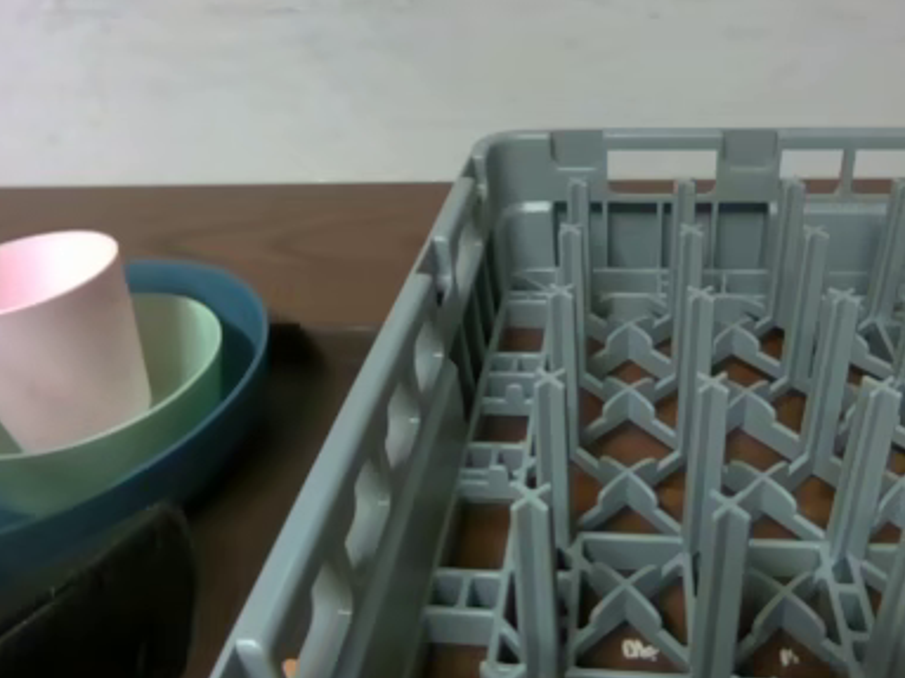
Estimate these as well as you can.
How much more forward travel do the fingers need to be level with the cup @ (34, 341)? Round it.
0.19 m ahead.

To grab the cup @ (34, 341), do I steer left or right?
My answer: left.

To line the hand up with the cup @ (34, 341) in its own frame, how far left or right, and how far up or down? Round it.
It's 0.21 m to the left and 0.07 m down in the gripper's frame.

